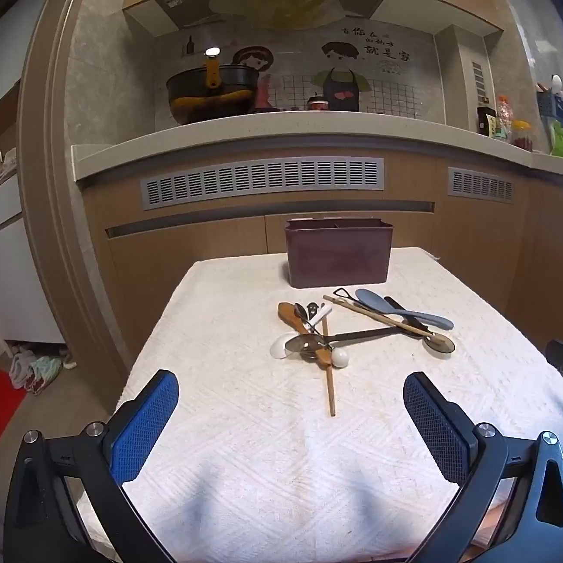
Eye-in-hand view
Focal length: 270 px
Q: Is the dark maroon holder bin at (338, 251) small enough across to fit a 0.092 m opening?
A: No.
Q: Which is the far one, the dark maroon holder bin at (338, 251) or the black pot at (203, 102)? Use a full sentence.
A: Of the dark maroon holder bin at (338, 251) and the black pot at (203, 102), the more remote from the camera is the black pot.
